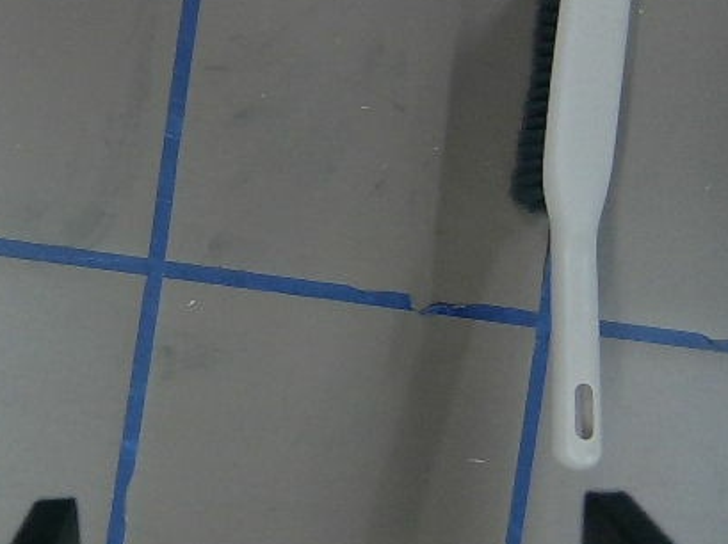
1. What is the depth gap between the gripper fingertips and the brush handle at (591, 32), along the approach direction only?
Approx. 31.8 cm
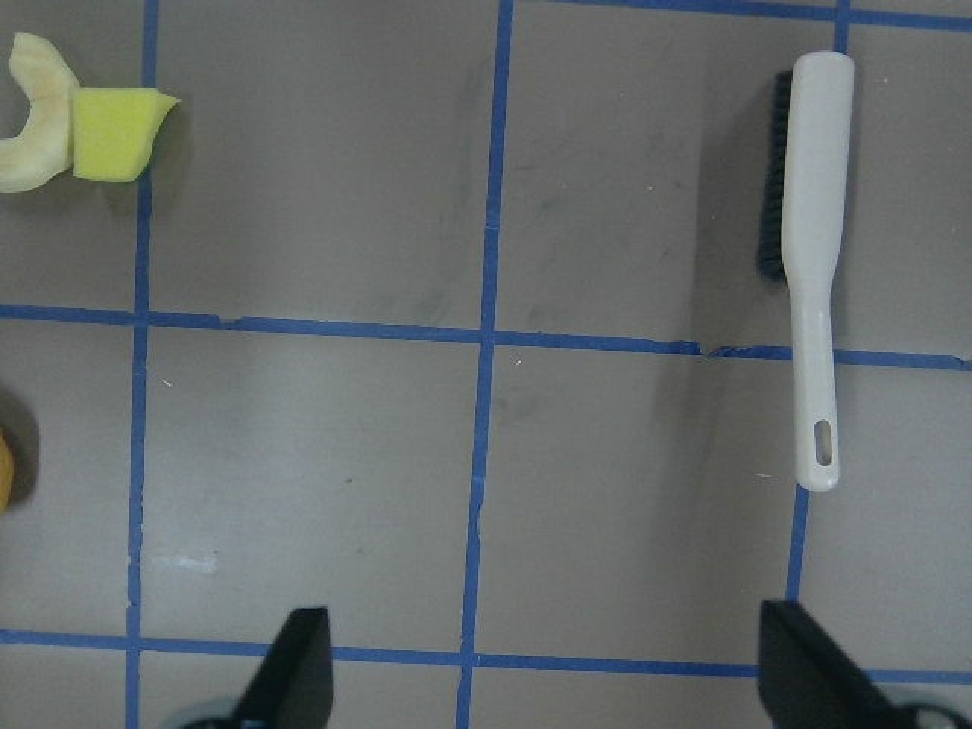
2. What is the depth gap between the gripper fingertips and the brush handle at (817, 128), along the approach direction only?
Approx. 30.4 cm
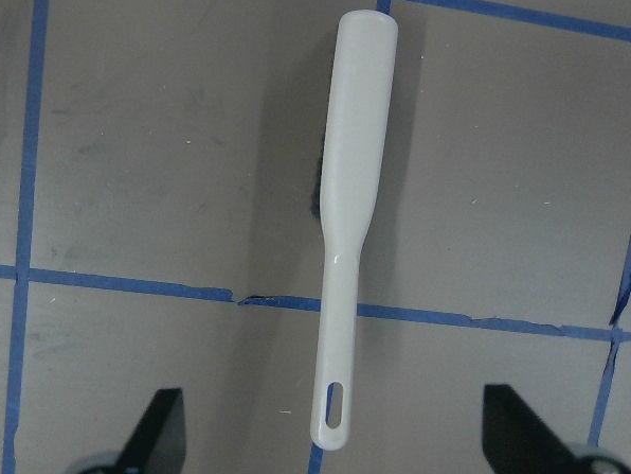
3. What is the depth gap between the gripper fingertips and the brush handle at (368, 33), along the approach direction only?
Approx. 16.1 cm
